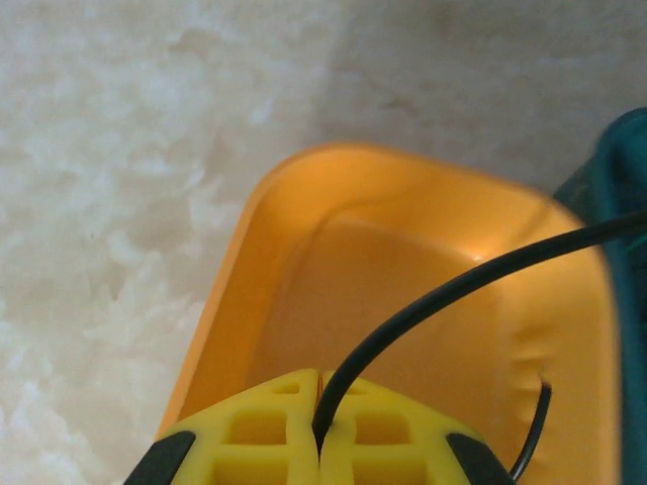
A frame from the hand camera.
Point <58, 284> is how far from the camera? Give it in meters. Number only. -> 0.221
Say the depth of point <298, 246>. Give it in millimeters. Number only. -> 230
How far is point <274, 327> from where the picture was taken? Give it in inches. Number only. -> 8.5
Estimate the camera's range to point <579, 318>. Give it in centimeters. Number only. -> 17.3
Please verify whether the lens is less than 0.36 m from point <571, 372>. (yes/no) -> yes
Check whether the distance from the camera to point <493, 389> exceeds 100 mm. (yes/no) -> yes
